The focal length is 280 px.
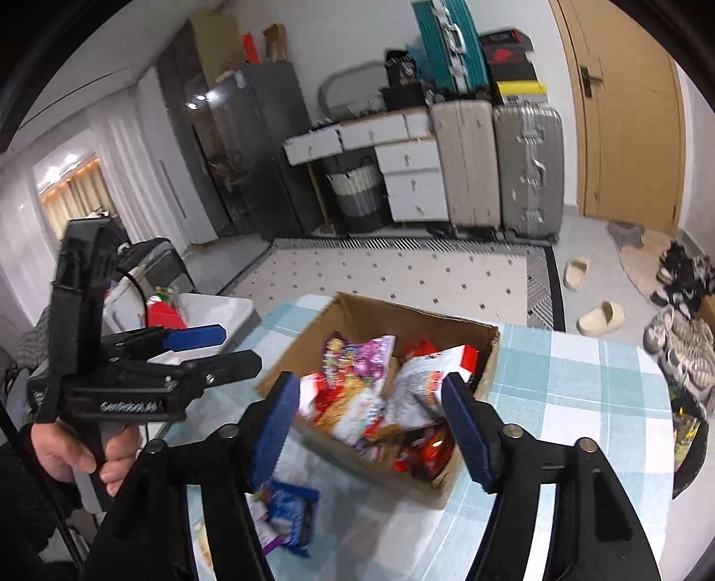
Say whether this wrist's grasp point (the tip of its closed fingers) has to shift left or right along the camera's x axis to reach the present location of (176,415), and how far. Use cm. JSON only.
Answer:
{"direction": "left", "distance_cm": 12.1}

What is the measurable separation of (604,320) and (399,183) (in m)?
1.44

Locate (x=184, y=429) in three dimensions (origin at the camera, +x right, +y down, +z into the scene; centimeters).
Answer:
(-34.0, 21.8, 38.1)

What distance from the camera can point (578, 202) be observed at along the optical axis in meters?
1.53

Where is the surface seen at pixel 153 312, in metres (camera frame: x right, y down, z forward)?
(-0.739, 0.007, 0.719)

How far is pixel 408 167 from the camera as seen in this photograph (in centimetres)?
153.5

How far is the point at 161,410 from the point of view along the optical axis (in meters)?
0.12

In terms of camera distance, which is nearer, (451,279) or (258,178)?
(451,279)

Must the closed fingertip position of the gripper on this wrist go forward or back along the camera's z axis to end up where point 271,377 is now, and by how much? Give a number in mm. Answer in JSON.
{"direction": "forward", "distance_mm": 156}

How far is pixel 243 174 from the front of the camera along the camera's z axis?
2072mm

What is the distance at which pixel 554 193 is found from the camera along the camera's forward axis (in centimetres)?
119.3

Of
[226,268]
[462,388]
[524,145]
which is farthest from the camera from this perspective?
[226,268]

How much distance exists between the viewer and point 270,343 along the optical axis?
1.661 ft

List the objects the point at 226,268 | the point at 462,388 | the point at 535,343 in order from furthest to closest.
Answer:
the point at 226,268 → the point at 535,343 → the point at 462,388

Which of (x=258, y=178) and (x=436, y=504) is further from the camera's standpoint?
(x=258, y=178)

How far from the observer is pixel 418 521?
0.740 ft

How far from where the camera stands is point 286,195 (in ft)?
6.68

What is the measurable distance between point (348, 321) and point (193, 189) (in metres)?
3.34

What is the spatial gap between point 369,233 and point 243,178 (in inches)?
52.24

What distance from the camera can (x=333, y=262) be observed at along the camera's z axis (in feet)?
5.95

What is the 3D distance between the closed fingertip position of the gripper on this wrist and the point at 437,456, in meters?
0.14

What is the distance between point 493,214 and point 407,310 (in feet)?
4.88

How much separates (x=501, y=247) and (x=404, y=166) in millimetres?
778

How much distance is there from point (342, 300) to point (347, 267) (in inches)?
54.12

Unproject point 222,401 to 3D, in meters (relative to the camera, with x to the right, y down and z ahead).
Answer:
(-0.264, 0.163, 0.420)

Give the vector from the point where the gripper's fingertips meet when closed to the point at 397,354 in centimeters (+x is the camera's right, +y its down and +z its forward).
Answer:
(3.5, 2.3, 23.0)

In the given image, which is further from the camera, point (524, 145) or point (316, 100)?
point (316, 100)
